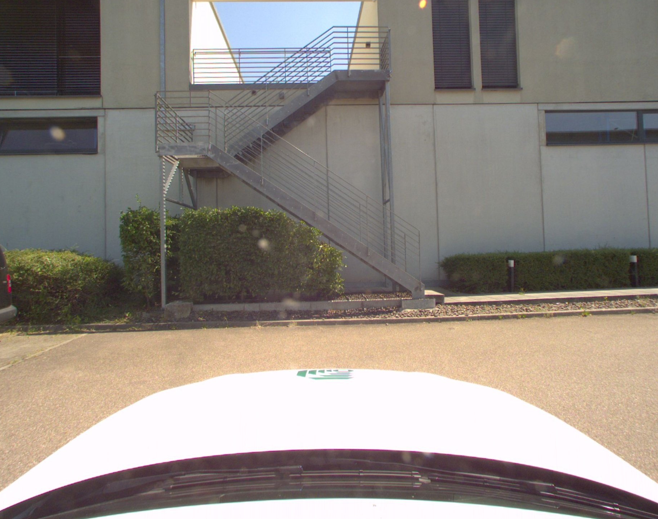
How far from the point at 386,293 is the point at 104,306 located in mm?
5767

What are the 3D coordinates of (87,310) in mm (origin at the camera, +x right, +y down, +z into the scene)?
(-4512, 937, 6462)

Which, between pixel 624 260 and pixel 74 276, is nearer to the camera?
pixel 74 276

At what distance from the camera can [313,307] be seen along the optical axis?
692 centimetres

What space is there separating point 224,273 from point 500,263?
6.13m

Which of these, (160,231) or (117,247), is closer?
(160,231)

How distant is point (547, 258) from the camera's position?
8.20m

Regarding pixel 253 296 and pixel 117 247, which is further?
pixel 117 247

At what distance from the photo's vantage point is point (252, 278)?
6802 mm

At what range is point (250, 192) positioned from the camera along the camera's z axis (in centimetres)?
897

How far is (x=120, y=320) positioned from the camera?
6.45m

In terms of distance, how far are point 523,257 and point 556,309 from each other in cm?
164

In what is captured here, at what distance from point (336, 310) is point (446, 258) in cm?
355

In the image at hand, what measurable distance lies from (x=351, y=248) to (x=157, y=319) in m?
3.85

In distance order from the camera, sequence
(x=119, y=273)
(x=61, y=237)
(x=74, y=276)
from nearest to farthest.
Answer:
(x=74, y=276), (x=119, y=273), (x=61, y=237)

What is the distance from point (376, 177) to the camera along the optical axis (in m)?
9.15

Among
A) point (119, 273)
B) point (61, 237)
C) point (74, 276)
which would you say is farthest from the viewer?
point (61, 237)

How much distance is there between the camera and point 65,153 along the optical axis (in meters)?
8.71

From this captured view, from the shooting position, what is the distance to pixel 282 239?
22.9 ft

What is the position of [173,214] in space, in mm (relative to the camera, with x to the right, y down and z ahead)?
(-4048, -1168, 8889)

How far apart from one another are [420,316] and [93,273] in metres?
6.46

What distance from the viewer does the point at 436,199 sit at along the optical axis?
30.4 feet

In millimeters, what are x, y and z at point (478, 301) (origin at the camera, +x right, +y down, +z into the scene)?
(2971, 804, 7111)
